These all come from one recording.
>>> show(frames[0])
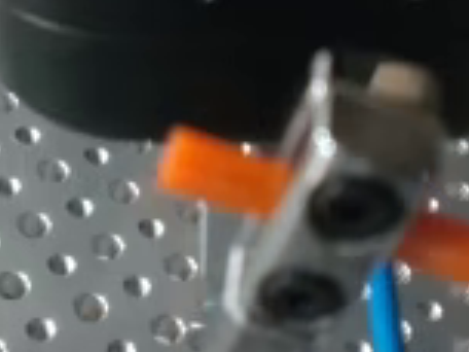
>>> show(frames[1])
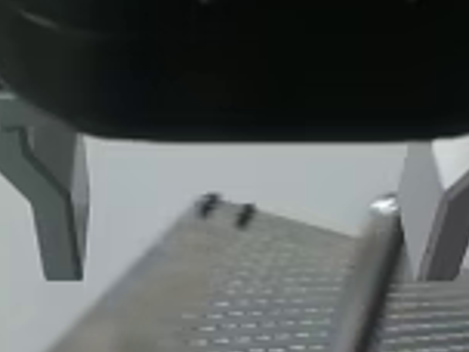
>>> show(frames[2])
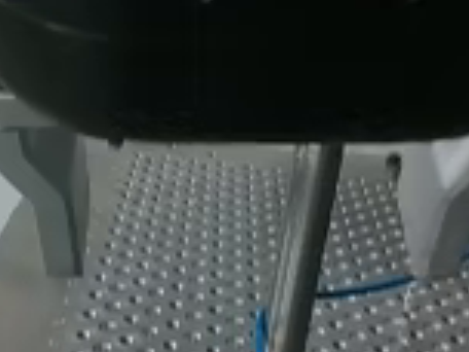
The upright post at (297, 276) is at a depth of 240 mm.
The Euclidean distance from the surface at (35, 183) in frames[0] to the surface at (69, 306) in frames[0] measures 39 mm.
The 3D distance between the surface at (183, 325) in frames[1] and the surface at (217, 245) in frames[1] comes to 141 mm.
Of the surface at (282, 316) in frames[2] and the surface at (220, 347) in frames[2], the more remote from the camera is the surface at (220, 347) in frames[2].
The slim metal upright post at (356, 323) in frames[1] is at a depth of 248 mm.
